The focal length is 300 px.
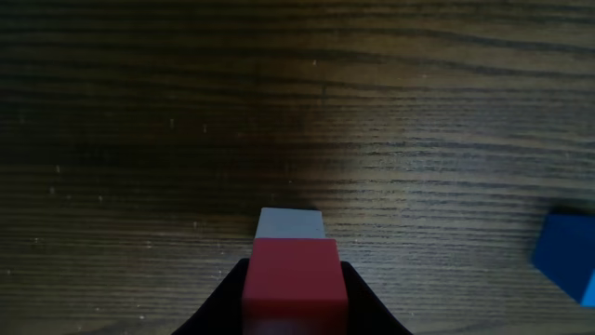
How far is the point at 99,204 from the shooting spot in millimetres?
131

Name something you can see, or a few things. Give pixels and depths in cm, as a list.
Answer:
- grey cube (290, 223): 11.9 cm

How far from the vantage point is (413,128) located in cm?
12.0

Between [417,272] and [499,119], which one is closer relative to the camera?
[499,119]

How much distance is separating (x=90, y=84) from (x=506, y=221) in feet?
0.60

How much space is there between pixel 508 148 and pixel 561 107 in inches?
0.93

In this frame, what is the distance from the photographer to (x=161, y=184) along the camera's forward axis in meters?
0.13

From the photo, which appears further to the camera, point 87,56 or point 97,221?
point 97,221

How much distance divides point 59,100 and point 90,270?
0.08 metres

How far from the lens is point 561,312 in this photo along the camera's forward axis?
0.15 meters

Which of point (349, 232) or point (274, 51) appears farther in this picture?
point (349, 232)

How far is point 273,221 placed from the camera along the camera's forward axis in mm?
119

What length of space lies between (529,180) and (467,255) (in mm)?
42

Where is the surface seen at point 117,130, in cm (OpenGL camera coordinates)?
(-7.0, 1.5, -12.1)

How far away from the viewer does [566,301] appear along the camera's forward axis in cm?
14.5

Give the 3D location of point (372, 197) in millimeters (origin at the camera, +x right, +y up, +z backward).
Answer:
(35, -13, -129)

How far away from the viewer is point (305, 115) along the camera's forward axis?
0.12 meters

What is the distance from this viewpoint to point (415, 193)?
0.13 m
